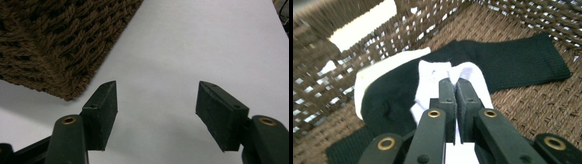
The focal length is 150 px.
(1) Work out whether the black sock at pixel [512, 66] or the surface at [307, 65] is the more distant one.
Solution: black sock at pixel [512, 66]
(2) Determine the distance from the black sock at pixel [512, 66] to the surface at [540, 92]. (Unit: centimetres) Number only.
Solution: 4.6
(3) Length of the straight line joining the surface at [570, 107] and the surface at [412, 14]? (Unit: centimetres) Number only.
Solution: 22.1
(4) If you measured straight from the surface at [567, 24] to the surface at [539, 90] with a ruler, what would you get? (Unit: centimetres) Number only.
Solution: 9.2
